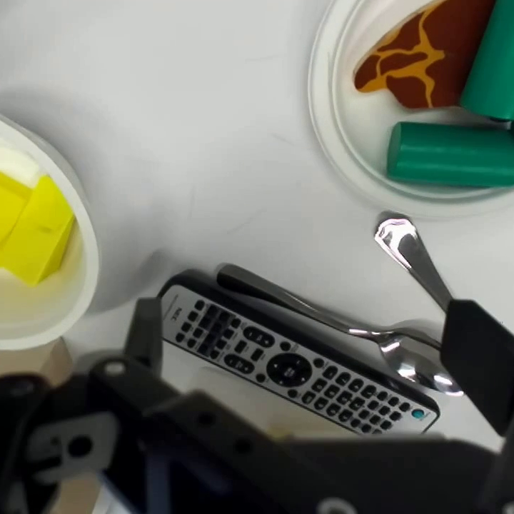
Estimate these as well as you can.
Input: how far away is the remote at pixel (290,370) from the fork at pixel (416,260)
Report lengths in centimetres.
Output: The fork at pixel (416,260) and the remote at pixel (290,370) are 10.3 cm apart.
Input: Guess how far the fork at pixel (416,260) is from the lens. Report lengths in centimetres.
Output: From the viewpoint of this photo, the fork at pixel (416,260) is 31.3 cm away.
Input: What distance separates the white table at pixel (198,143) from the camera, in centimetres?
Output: The z-distance from the camera to the white table at pixel (198,143) is 29.9 cm.
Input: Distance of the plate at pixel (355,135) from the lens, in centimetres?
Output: The distance between the lens and the plate at pixel (355,135) is 27.7 cm.
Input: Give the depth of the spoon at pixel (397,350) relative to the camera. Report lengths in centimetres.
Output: Relative to the camera, the spoon at pixel (397,350) sits at a depth of 34.1 cm.
